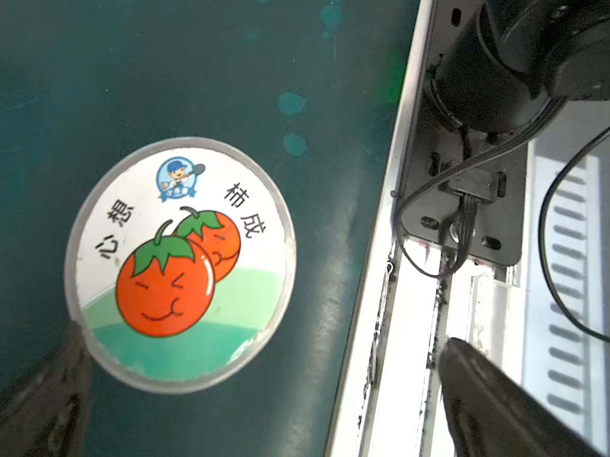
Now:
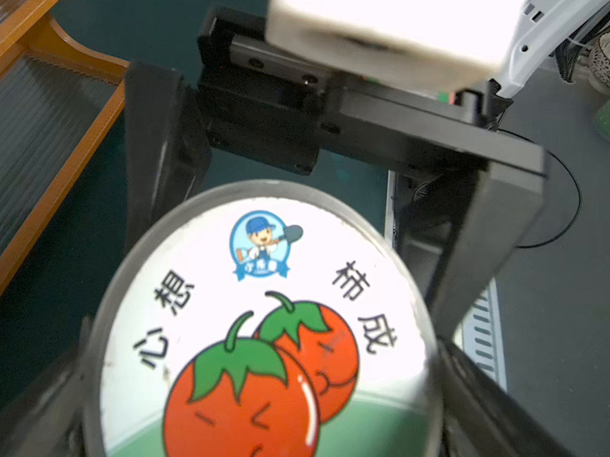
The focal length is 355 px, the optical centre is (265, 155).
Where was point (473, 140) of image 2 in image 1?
moved
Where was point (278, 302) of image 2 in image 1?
moved
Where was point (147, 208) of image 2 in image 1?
moved
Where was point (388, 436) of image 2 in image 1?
moved
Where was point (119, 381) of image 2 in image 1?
moved
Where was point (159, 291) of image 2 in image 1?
moved
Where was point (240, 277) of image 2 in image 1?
moved
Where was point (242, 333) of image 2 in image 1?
moved
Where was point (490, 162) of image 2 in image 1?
moved
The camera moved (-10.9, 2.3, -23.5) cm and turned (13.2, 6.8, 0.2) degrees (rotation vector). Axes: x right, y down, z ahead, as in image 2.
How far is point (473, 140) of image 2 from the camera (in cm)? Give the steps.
In image 1: it moved, so can't triangulate
Estimated depth ≈ 11.0 cm
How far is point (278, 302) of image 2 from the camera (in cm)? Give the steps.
In image 1: it moved, so can't triangulate
Estimated depth ≈ 8.0 cm
